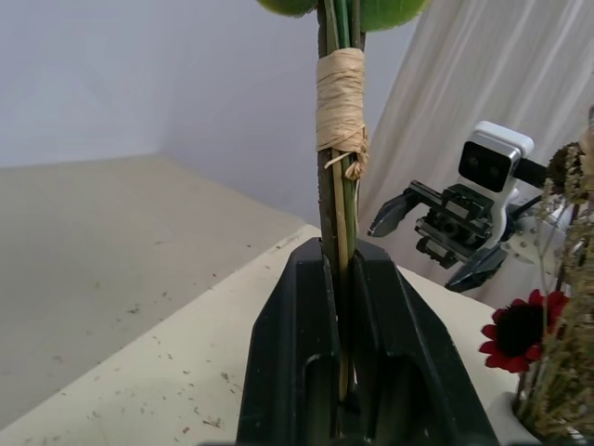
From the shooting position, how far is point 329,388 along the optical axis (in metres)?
0.063

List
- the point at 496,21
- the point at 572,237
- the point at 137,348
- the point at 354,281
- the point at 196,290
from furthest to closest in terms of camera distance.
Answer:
the point at 496,21 > the point at 196,290 > the point at 137,348 > the point at 572,237 > the point at 354,281

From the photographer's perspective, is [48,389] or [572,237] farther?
[48,389]

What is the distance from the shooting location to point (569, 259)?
0.537 feet

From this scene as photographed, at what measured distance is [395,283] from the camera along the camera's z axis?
0.075 meters

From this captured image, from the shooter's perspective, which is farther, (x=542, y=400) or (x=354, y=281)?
(x=542, y=400)

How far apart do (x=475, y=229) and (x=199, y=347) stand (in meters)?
0.268

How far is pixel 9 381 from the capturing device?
253 mm

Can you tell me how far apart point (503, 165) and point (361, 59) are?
236mm

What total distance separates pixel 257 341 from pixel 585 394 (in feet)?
0.566

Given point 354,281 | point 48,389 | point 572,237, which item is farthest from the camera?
point 48,389

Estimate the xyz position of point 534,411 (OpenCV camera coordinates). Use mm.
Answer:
(121, 95, 184)

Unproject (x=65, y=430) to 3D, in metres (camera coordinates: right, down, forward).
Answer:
(-0.151, 0.134, 0.235)

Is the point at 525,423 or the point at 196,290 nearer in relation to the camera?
the point at 525,423

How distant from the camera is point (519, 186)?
1.040ft

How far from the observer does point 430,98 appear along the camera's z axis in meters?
1.437

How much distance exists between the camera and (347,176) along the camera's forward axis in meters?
0.081

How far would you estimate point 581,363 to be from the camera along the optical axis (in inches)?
6.17

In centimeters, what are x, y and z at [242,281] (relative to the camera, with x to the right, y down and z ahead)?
(-7.1, 7.3, 47.6)

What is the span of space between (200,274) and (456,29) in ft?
4.563

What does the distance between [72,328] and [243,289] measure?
19.3 cm

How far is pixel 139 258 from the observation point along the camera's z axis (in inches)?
17.47

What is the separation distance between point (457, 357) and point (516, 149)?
258 millimetres
